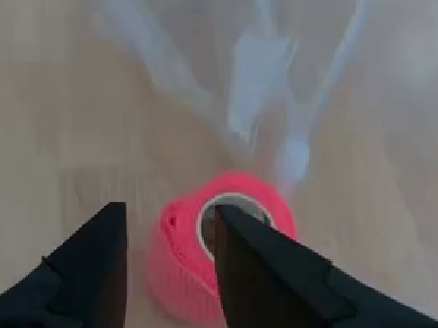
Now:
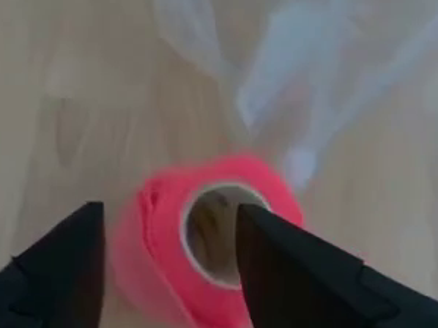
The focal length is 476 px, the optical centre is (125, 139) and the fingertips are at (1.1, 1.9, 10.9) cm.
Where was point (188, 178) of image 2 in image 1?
[195, 198]
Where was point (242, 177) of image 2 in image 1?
[237, 188]
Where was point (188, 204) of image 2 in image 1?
[199, 219]
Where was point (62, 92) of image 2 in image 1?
[73, 164]
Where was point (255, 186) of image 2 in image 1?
[249, 194]
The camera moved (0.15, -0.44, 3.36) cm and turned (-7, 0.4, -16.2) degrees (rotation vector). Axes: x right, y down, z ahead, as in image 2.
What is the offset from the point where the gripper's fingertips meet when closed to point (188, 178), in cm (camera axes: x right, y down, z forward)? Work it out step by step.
Match in image 1: (195, 198)
Lens distortion: small
With the camera's turn undone = (195, 198) rotated by (7, -0.4, 16.2) degrees = (180, 157)
Disparity in y = 157 - 178 = -21 px
Pixels from centre = 157 - 139 = 18 px
Depth = (focal length * move down - pixels from centre * move ahead) / disparity = (476 * (-0.44) - 18 * 3.36) / (-21) = (-209.44 - 60.48) / (-21) = -269.92 / (-21) = 12.9 cm
Right of the camera = (x - centre x) * depth / focal length = (188 - 125) * 12.9 / 476 = 1.7 cm
Down from the camera = (y - centre y) * depth / focal length = (178 - 139) * 12.9 / 476 = 1.1 cm
From the fingertips = (right, down, depth) - fingertips = (1.7, 1.1, 12.9) - (1.1, 1.9, 10.9) = (0.6, -0.8, 2.0) cm
Would the fingertips close on that exact spot? no
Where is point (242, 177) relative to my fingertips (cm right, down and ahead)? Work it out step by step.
Match in image 1: (237, 188)
Lens distortion: small
With the camera's turn undone = (237, 188) rotated by (7, -0.4, 16.2) degrees = (223, 159)
Disparity in x = 223 - 242 = -19 px
Pixels from centre = 223 - 125 = 98 px
Depth = (focal length * move right - pixels from centre * move ahead) / disparity = (476 * 0.15 - 98 * 3.36) / (-19) = (71.4 - 329.28) / (-19) = -257.88 / (-19) = 13.6 cm
Right of the camera = (x - centre x) * depth / focal length = (242 - 125) * 13.6 / 476 = 3.3 cm
Down from the camera = (y - centre y) * depth / focal length = (177 - 139) * 13.6 / 476 = 1.1 cm
From the fingertips = (right, down, depth) - fingertips = (3.3, 1.1, 13.6) - (1.1, 1.9, 10.9) = (2.2, -0.8, 2.7) cm
Would the fingertips close on that exact spot? no
